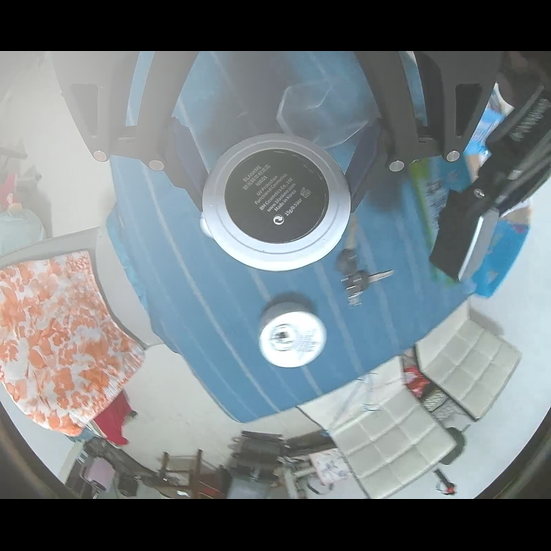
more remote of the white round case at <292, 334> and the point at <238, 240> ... white round case at <292, 334>
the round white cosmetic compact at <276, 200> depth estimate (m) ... 0.093
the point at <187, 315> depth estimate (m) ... 0.222
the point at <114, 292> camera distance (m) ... 0.467
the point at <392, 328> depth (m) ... 0.269
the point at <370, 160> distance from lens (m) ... 0.068
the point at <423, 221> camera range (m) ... 0.253
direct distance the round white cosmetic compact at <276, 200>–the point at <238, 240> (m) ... 0.025
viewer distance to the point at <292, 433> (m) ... 1.167
